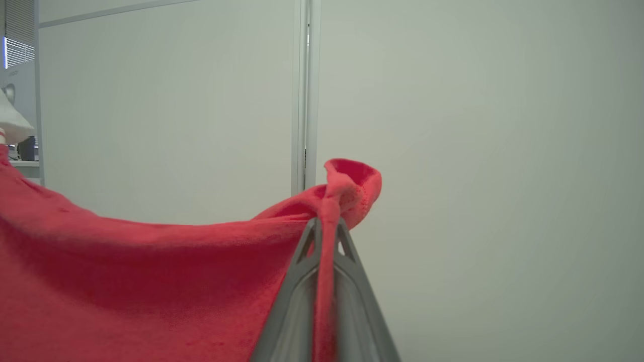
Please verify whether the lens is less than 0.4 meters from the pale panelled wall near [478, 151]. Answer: No
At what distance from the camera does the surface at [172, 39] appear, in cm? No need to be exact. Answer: 77 centimeters
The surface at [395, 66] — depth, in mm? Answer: 632 millimeters
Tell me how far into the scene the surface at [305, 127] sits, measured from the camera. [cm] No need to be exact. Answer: 69 centimeters
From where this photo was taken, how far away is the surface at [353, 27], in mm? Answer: 646 millimeters
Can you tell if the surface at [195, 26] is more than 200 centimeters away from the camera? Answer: No
